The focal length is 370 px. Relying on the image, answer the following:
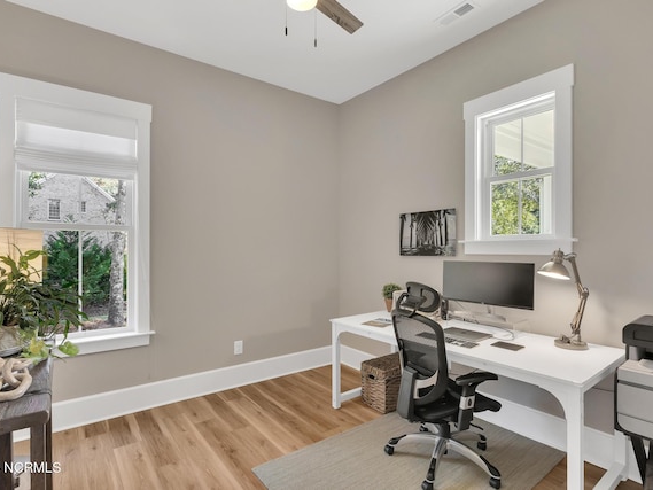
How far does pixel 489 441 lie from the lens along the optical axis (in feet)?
7.94

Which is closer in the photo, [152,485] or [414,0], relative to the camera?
[152,485]

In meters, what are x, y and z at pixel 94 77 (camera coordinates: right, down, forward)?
(-1.72, -1.24, 2.71)

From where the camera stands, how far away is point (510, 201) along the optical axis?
8.88 feet

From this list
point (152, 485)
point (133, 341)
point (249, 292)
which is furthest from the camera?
point (249, 292)

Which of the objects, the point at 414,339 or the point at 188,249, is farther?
the point at 188,249

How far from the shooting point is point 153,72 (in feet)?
9.74

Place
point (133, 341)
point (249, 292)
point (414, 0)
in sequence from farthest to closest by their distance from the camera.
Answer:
point (249, 292), point (133, 341), point (414, 0)

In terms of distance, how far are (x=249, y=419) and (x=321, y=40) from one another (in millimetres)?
2956

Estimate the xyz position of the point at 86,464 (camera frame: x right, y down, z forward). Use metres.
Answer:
(-1.43, 1.31, 2.18)

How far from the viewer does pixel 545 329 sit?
243 cm

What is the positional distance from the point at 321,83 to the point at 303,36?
80 cm

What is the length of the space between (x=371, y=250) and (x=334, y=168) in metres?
1.06

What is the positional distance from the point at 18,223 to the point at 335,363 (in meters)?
2.46

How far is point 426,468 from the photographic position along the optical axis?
2.12m

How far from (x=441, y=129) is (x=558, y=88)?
0.89 m

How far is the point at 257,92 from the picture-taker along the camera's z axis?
3.53 m

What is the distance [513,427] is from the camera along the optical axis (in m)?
2.54

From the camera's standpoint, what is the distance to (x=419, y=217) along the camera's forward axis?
10.6 feet

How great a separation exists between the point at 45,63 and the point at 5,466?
259 cm

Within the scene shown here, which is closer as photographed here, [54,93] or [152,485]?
[152,485]

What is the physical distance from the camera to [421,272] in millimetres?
3221

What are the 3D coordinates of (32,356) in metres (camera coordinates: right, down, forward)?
(-1.10, 0.42, 1.36)
